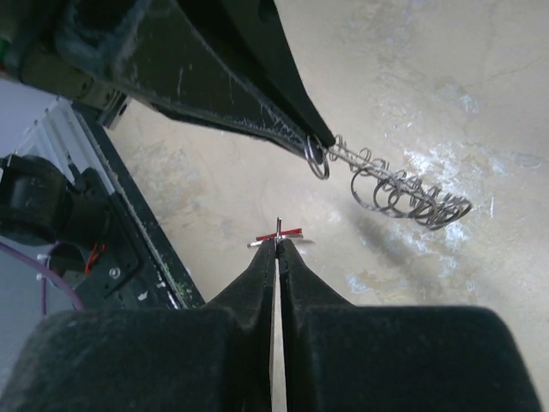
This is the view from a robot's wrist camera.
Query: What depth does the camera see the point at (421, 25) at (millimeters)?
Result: 378 mm or so.
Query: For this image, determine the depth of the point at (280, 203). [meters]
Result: Close to 0.379 m.
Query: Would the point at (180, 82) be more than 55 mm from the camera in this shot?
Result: Yes
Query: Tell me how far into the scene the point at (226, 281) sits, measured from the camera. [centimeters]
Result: Somewhere near 37.6 cm.
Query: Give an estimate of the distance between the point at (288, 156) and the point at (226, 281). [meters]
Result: Approximately 0.159 m.
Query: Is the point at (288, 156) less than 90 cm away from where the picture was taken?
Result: Yes
